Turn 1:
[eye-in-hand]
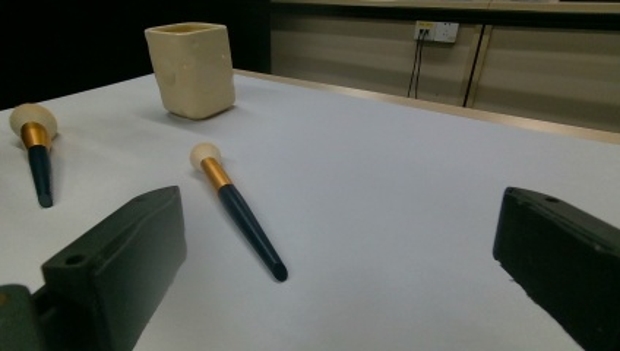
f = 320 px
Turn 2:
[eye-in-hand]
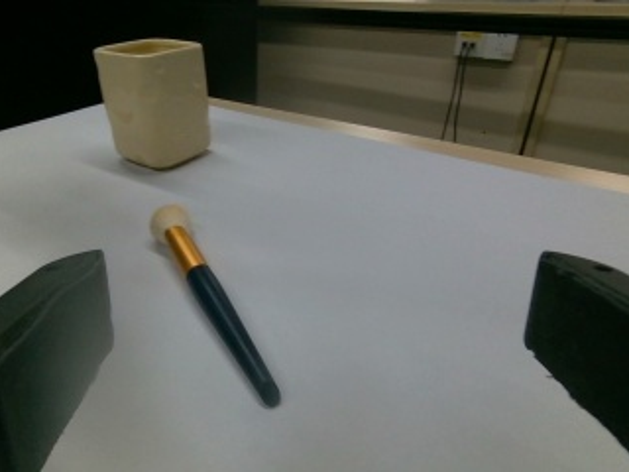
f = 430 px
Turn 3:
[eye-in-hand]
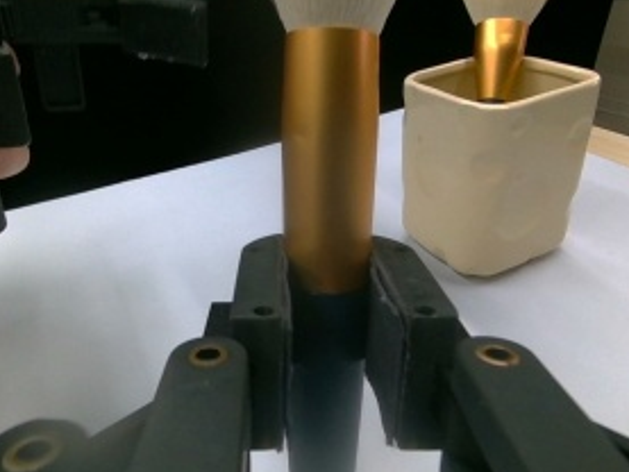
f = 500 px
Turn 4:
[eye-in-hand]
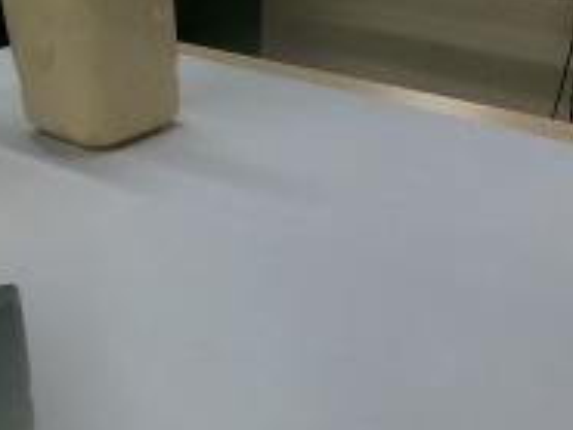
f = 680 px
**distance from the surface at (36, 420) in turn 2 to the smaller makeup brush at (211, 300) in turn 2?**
0.171 meters.

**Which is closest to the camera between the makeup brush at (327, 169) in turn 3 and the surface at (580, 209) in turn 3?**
The makeup brush at (327, 169) in turn 3.

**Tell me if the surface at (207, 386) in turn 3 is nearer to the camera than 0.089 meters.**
Yes.

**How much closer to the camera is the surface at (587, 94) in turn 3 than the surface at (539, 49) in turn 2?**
1.036 meters.

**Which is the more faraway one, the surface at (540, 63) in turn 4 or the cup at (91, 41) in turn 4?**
The surface at (540, 63) in turn 4.

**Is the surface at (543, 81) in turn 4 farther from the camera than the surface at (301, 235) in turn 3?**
Yes.

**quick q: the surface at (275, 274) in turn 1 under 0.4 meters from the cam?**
Yes.

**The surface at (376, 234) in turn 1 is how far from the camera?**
0.230 meters.

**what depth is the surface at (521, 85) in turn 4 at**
1.508 meters.

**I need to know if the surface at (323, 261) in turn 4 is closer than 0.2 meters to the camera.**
No.

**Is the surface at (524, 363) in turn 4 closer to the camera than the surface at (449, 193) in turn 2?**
Yes.

